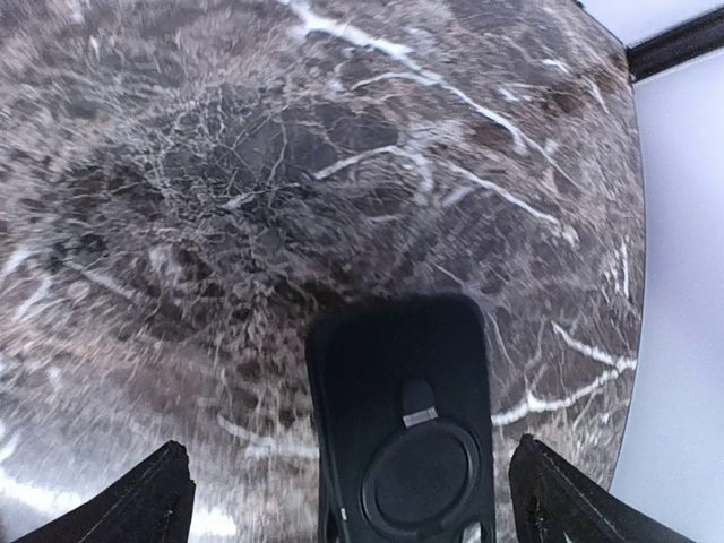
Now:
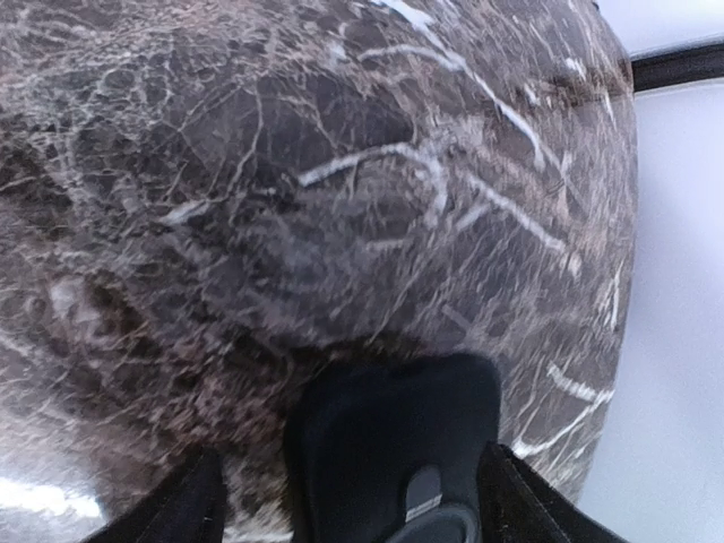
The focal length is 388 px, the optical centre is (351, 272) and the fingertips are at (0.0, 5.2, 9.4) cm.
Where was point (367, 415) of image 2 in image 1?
[369, 332]
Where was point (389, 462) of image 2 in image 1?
[390, 373]
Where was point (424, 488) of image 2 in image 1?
[418, 398]
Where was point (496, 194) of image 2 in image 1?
[478, 177]
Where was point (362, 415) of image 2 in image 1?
[365, 331]
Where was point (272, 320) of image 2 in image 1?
[301, 272]
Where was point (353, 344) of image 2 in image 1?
[363, 291]
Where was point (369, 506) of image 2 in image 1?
[375, 410]
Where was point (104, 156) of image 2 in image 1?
[184, 168]
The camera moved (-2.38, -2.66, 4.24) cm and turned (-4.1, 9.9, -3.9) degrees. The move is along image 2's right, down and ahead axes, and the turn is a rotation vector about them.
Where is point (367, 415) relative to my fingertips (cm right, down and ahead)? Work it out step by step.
In image 1: (369, 332)
Lens distortion: small
Without the rotation = (369, 332) rotated by (4.1, -9.9, 3.9) degrees = (299, 303)
Disparity in y = 303 - 415 = -112 px
Pixels from centre = 303 - 272 = 31 px
Depth = (focal length × move down - pixels from centre × move ahead) / disparity = (388 × (-2.66) - 31 × 4.24) / (-112) = (-1032.08 - 131.44) / (-112) = -1163.52 / (-112) = 10.4 cm
Right of the camera ≈ 0.5 cm
Down from the camera ≈ 4.0 cm
From the fingertips = (right, down, depth) - fingertips = (0.5, 4.0, 10.4) - (0.0, 5.2, 9.4) = (0.5, -1.2, 1.0) cm
If I closed now, would that point be between the fingertips? maybe
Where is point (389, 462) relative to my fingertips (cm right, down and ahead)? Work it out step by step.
In image 1: (390, 373)
Lens distortion: too large to triangulate
Depth ≈ 9.9 cm
Right of the camera ≈ 1.1 cm
Down from the camera ≈ 5.3 cm
From the fingertips = (right, down, depth) - fingertips = (1.1, 5.3, 9.9) - (0.0, 5.2, 9.4) = (1.1, 0.1, 0.5) cm
If I closed now, would that point be between the fingertips? yes
